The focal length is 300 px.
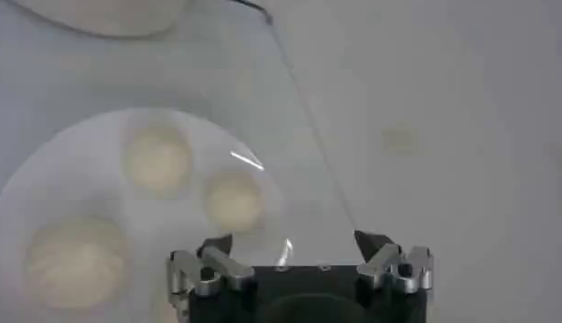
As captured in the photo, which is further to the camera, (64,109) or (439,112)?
(439,112)

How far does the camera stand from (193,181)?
0.37 m

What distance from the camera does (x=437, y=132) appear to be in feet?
1.46

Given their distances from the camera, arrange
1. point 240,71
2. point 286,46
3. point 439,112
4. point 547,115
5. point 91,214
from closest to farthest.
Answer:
point 91,214
point 547,115
point 439,112
point 240,71
point 286,46

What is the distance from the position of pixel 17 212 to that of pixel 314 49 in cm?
52.2

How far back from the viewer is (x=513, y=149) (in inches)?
14.94

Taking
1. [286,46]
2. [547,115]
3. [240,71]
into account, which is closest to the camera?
[547,115]

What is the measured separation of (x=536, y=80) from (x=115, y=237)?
1.647 feet

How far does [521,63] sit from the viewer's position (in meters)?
0.35

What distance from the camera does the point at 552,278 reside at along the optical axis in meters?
0.38

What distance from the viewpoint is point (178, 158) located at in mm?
370

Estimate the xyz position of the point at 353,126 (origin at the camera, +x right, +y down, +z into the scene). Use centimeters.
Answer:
(13.6, -6.4, 55.6)

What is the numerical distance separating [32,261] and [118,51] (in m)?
0.28

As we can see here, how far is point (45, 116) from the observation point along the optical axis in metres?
0.32

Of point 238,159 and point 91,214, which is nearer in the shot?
point 91,214

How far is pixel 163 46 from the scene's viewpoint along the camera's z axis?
44.5 cm

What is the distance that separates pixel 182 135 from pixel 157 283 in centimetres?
17.7

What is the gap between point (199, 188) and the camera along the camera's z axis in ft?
1.22

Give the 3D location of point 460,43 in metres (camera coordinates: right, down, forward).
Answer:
(0.235, -0.155, 0.388)

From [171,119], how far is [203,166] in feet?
0.23

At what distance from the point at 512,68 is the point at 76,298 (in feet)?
1.73

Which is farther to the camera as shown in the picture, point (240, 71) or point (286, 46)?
point (286, 46)

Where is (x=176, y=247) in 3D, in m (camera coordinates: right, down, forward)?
(-0.117, 0.096, 0.327)
